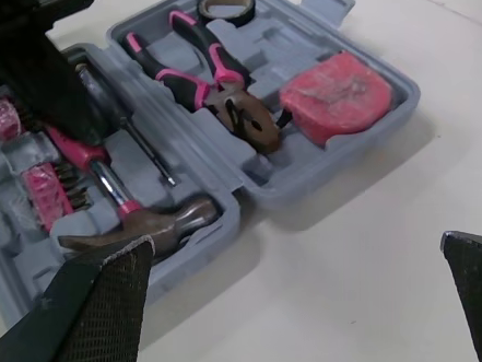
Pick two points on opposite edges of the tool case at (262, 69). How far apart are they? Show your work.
Physical span ~ 18.4 cm
Opposite edges: (115, 172), (351, 8)
Apparent span = sqrt((351 - 115)**2 + (172 - 8)**2) = 287 px
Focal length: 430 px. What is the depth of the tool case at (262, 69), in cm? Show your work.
Distance = focal length * physical span / apparent span = 430 * 18.4 / 287 = 27.6 cm
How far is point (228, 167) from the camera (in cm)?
23.2
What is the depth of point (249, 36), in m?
0.31
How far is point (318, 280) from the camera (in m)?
0.21
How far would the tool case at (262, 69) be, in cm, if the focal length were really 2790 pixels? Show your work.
Distance = focal length * physical span / apparent span = 2790 * 18.4 / 287 = 178.9 cm
